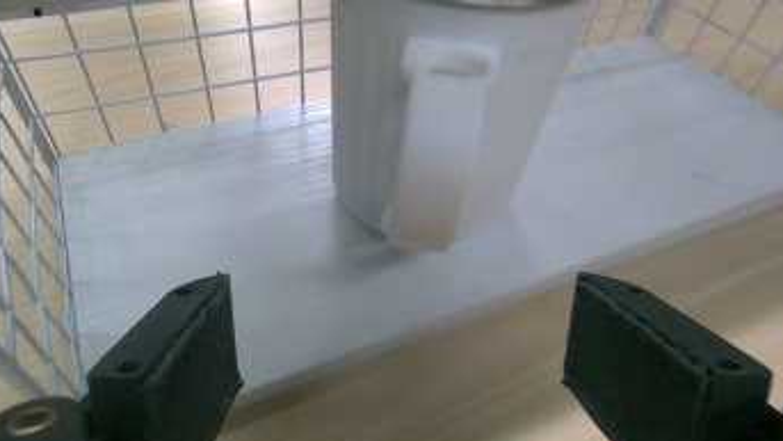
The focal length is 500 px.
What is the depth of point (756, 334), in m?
0.210
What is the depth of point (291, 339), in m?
0.180
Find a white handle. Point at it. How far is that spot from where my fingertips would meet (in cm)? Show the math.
Where the fingertips would meet: at (396, 307), depth ≈ 11.4 cm
White handle: at (448, 69), depth ≈ 13.3 cm
Forward = object depth - fingertip depth = 13.3 - 11.4 = 1.9 cm
Right of the fingertips ≈ 1.6 cm
Down from the fingertips ≈ -6.3 cm
Straight-line distance = √(forward² + right² + down²) = √(1.9² + 1.6² + (-6.3)²) = 6.8 cm
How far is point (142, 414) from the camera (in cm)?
6.5
